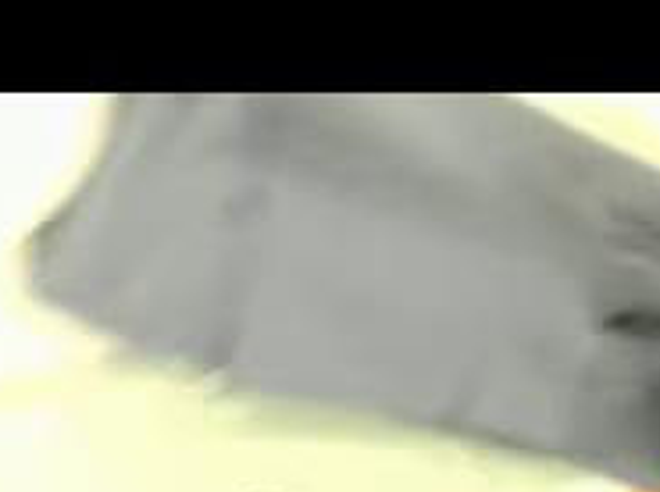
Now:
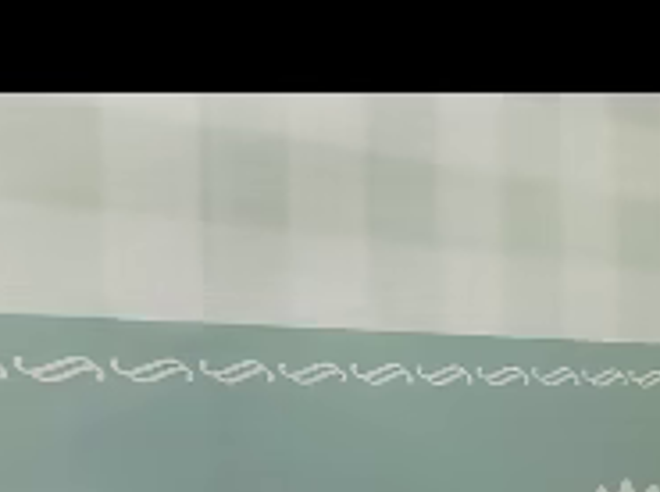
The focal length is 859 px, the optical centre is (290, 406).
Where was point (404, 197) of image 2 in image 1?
[358, 171]
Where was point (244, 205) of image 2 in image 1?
[187, 222]
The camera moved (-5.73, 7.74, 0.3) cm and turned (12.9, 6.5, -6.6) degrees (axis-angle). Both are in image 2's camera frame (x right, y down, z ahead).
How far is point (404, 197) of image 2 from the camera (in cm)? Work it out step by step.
Same point in image 1: (358, 171)
Lens distortion: small
With the camera's turn undone = (358, 171) rotated by (-12.9, -6.5, 6.6) degrees = (274, 374)
Shift in y = 374 - 197 = 177 px
Pixels from centre = 374 - 406 = -32 px
Depth = (focal length × move down - pixels from centre × move ahead) / shift = (859 × 7.74 - (-32) × 0.3) / 177 = (6648.66 - (-9.6)) / 177 = 6658.26 / 177 = 37.6 cm
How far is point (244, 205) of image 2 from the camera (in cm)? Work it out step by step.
Same point in image 1: (187, 222)
Lens distortion: small
With the camera's turn undone = (187, 222) rotated by (-12.9, -6.5, 6.6) degrees = (101, 400)
Shift in y = 400 - 205 = 195 px
Pixels from centre = 400 - 406 = -6 px
Depth = (focal length × move down - pixels from centre × move ahead) / shift = (859 × 7.74 - (-6) × 0.3) / 195 = (6648.66 - (-1.8)) / 195 = 6650.46 / 195 = 34.1 cm
